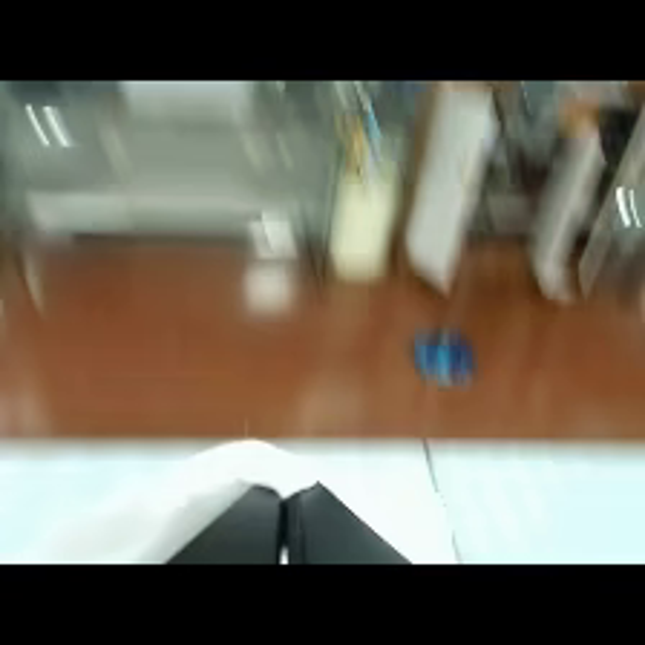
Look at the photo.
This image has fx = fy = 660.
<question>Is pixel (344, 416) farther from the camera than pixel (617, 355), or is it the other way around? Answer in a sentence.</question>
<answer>From the camera's viewpoint, the farther of pixel (344, 416) and pixel (617, 355) is pixel (617, 355).</answer>
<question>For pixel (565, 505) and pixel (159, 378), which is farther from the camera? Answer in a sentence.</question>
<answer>Seen from the camera, of pixel (565, 505) and pixel (159, 378) the further one is pixel (159, 378).</answer>
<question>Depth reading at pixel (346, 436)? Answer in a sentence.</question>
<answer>Along the camera's viewing axis, pixel (346, 436) is 1026 millimetres out.</answer>
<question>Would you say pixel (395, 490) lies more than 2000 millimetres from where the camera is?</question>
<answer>no</answer>
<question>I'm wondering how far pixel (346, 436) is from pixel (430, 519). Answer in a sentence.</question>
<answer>The actual distance between pixel (430, 519) and pixel (346, 436) is close to 191 millimetres.</answer>
